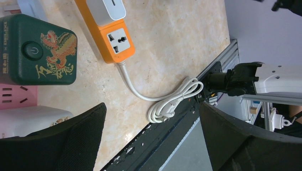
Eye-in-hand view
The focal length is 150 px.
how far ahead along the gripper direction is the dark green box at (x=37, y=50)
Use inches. 0.8 in.
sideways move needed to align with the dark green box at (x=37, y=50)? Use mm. Left 95 mm.
